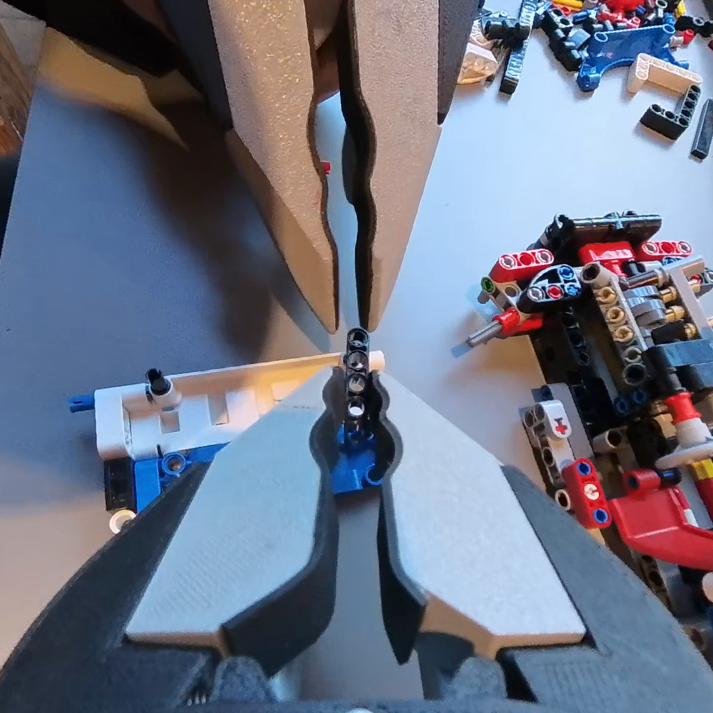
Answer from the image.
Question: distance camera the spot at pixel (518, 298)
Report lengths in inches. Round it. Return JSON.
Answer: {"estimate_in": 7}

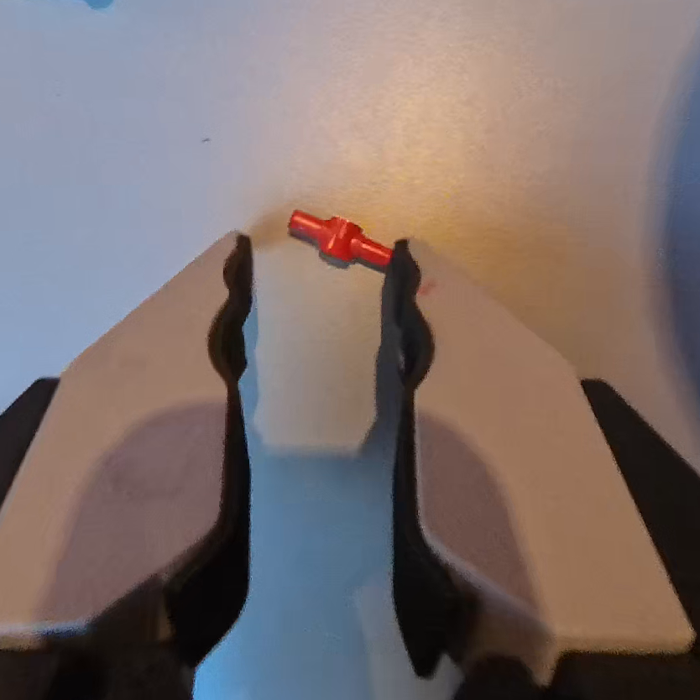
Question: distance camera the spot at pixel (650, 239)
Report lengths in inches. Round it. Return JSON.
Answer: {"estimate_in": 6}

